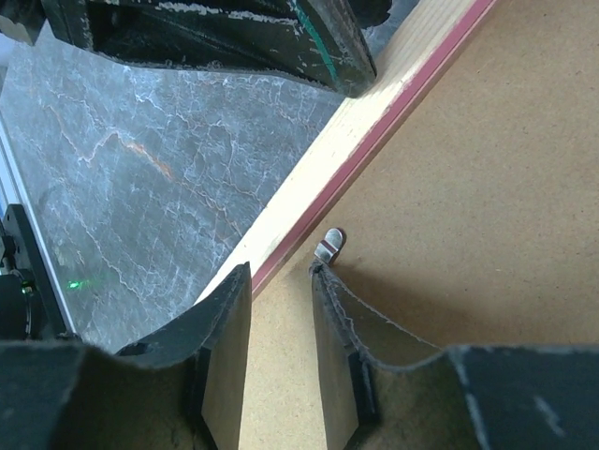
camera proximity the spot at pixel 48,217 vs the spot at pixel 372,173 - The spot at pixel 372,173
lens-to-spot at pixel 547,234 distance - 10.9cm
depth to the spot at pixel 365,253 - 14.3cm
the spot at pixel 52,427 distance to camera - 2.9cm
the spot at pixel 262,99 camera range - 18.5cm
